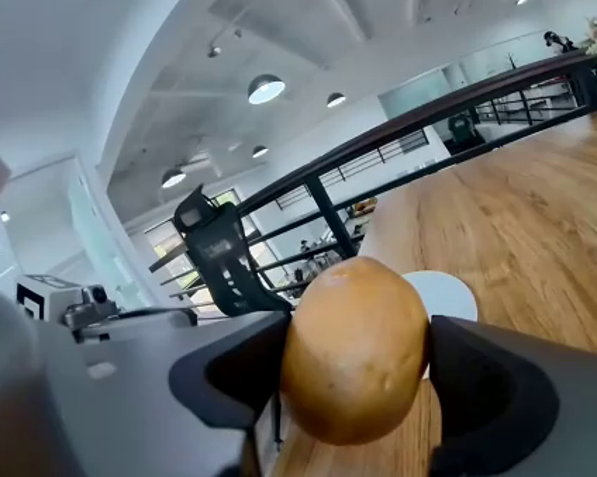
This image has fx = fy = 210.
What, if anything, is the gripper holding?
A rounded, orange-brown object
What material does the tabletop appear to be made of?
Wood
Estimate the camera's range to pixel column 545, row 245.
About 15 cm.
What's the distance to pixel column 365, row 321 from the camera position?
About 8 cm.
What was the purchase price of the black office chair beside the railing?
The photo cannot show that.
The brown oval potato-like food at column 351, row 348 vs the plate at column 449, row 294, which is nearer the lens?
The brown oval potato-like food.
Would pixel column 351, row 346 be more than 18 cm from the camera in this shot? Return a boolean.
False
